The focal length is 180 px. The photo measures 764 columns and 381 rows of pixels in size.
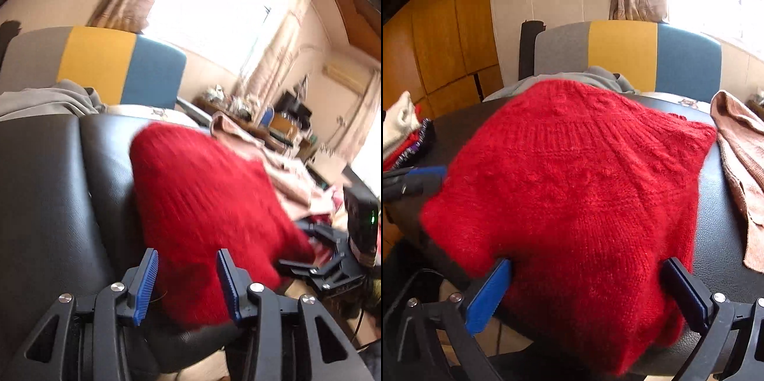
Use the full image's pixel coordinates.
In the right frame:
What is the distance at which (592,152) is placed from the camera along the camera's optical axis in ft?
0.417

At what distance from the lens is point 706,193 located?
0.171 metres

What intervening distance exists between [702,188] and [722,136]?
7.30 inches

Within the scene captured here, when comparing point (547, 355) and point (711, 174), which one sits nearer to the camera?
point (547, 355)

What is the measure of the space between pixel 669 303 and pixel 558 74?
40.71 inches

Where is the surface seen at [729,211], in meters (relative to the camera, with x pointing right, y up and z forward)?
(0.177, -0.020, 0.148)

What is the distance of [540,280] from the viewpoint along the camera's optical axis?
0.302 feet

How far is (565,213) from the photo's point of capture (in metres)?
0.104

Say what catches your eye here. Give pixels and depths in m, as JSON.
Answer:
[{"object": "black padded table", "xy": [731, 249], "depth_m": 0.116}, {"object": "striped chair", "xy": [626, 56], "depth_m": 0.742}]

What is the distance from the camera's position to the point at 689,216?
107mm

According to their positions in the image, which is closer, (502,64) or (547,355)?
(547,355)

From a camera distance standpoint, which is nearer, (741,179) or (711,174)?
(741,179)

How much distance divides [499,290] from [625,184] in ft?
0.323

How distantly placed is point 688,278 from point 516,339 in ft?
0.404

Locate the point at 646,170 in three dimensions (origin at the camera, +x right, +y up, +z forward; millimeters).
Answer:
(50, 14, 117)

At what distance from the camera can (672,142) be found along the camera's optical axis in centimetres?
13.4

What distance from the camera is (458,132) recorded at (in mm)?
412

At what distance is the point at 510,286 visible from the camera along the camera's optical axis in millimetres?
98
